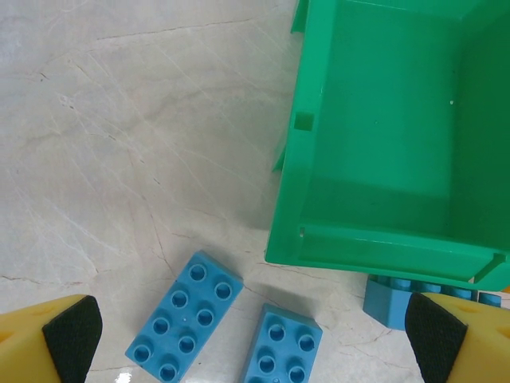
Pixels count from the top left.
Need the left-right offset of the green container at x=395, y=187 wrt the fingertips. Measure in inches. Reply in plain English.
About 3.4 inches to the right.
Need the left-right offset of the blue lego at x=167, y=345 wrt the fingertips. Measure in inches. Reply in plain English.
About 1.7 inches to the left.
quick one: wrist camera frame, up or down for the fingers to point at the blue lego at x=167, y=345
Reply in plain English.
Go down to aim at the blue lego at x=167, y=345.
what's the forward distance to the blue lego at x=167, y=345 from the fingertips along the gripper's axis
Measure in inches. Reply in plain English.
1.6 inches in the pointing direction.
